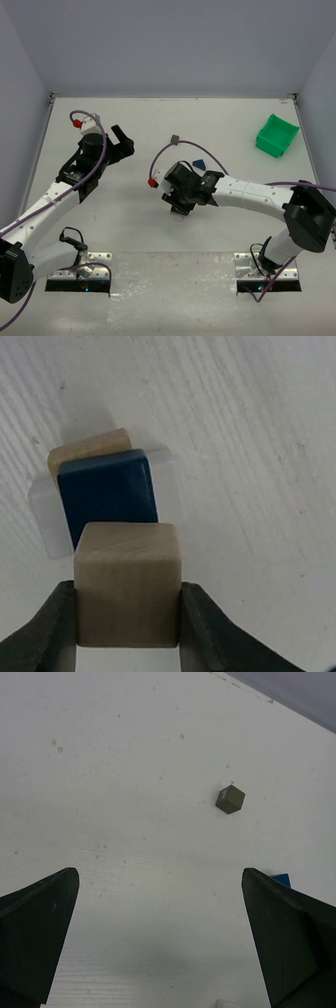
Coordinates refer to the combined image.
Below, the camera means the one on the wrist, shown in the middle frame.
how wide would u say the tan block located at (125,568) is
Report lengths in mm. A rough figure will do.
29 millimeters
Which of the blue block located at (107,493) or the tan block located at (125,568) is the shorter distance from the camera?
the tan block
